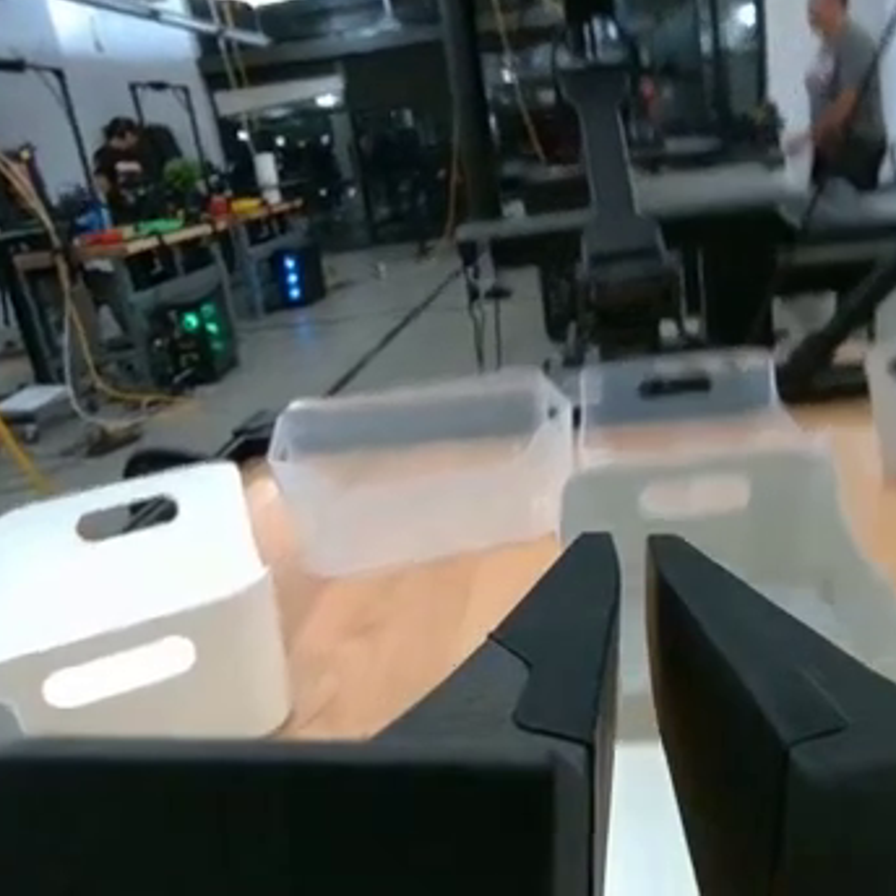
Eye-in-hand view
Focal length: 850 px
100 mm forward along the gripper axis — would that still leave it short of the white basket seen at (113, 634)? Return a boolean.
true
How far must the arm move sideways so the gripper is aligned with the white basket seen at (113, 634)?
179 mm left
